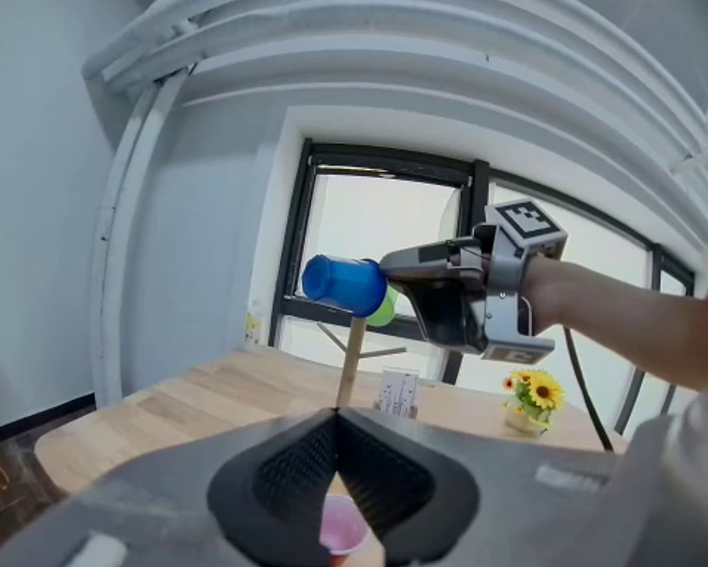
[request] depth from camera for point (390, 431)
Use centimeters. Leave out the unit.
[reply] 7.9
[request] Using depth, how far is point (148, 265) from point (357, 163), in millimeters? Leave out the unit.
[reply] 1231
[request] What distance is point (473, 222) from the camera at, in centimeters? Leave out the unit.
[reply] 101.7
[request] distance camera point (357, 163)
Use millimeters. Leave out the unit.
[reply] 1089
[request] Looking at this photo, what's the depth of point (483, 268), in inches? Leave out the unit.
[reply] 8.1
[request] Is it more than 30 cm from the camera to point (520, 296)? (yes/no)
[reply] no
